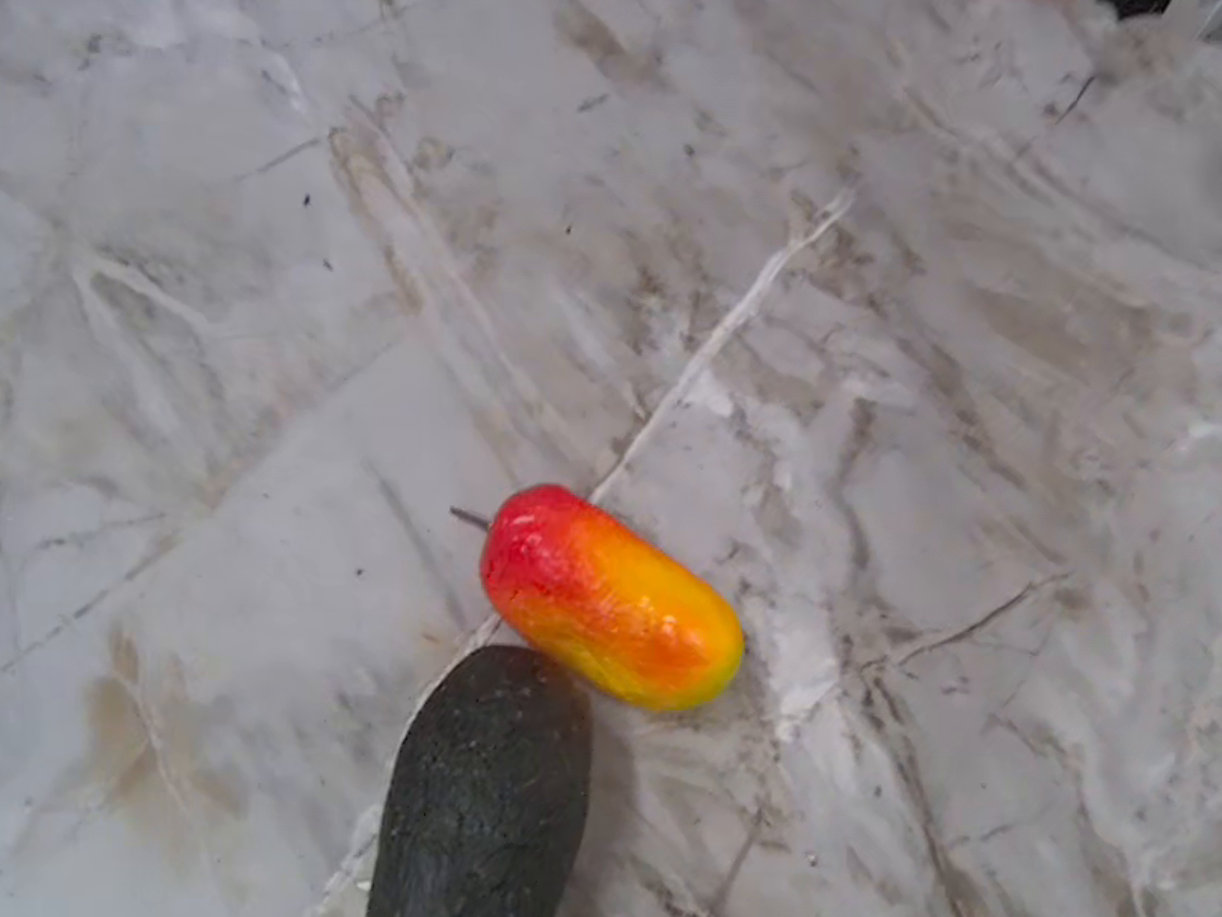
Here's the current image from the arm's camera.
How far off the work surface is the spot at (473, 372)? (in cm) Roughly 0.0cm
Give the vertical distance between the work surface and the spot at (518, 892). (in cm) Roughly 4.3cm
